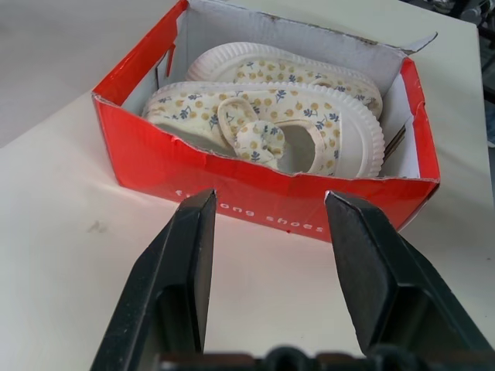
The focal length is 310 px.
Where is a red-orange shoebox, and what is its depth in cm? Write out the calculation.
Location: (153, 162)
Opposite edges: (103, 80), (437, 161)
Span in pixels = √((437 − 103)² + (161 − 80)²) = 344 px
Physical span ≈ 20.1 cm
Depth = focal length × physical span / span in pixels = 310 × 20.1 / 344 = 18.1 cm
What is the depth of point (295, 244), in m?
0.208
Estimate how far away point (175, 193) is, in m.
0.208
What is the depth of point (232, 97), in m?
0.200
